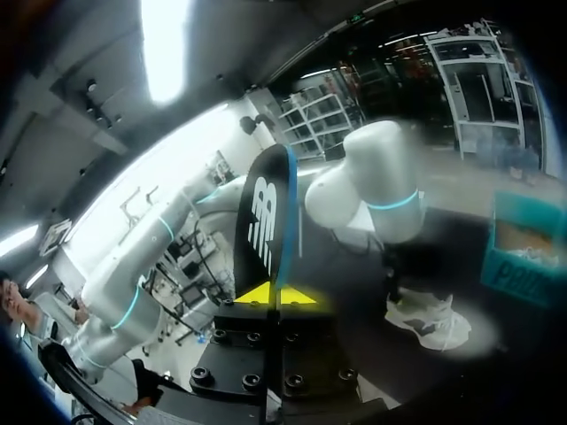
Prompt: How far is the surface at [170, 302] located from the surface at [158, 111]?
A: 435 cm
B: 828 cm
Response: A

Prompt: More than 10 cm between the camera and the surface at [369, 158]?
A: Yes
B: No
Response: A

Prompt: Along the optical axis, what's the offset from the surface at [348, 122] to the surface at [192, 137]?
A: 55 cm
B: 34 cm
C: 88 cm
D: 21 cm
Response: C

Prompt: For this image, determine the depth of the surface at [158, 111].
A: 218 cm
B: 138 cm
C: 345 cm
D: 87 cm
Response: C

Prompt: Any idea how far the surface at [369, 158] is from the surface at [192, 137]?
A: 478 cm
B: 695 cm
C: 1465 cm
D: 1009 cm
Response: A

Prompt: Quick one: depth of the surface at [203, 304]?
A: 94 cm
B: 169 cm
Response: B

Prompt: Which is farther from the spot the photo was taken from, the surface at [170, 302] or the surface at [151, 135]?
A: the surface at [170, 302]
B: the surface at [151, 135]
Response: B

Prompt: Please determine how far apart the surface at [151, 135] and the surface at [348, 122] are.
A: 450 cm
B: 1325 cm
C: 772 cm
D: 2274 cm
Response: A

